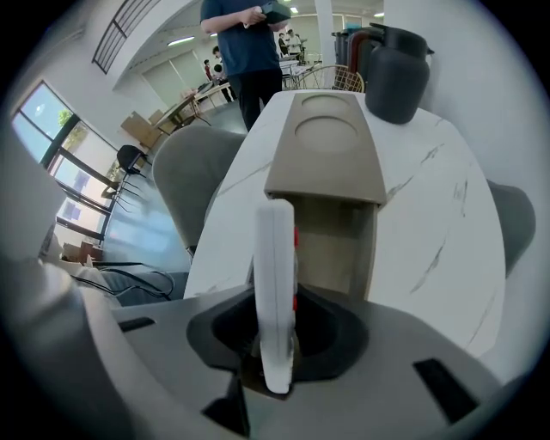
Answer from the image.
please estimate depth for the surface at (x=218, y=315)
2.2 inches.
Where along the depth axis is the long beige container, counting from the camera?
6.1 inches.
